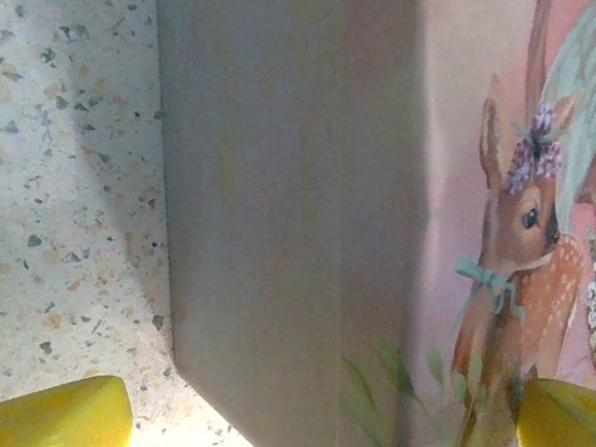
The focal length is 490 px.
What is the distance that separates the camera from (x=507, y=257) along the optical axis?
76 mm

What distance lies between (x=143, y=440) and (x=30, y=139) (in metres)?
0.087

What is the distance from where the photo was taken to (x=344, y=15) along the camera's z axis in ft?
0.222

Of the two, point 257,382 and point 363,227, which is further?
point 257,382

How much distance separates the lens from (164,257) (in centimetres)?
13.4

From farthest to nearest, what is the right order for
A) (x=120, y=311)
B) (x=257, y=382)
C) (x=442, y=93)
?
1. (x=120, y=311)
2. (x=257, y=382)
3. (x=442, y=93)

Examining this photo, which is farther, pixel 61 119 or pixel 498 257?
pixel 61 119

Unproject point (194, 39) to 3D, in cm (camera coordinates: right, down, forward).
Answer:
(-2.3, -4.0, 10.7)

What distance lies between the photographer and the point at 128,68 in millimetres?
120

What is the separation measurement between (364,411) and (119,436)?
0.049 metres

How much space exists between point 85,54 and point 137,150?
2.5 cm

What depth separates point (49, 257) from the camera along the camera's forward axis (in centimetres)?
11.6

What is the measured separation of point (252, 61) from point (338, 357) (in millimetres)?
54

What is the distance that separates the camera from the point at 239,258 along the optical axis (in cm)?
10.2

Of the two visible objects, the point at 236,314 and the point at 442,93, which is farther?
the point at 236,314

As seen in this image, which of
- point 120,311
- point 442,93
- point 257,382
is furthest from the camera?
point 120,311

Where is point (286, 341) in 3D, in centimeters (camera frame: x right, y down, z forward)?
(-0.2, 2.2, 9.1)

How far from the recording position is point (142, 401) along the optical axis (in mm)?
137

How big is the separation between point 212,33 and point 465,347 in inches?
3.03

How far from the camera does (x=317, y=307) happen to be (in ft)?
0.269

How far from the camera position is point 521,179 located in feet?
0.246

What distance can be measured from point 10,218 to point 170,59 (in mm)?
52

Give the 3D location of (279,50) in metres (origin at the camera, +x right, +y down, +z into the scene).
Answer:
(-0.003, -0.029, 0.082)
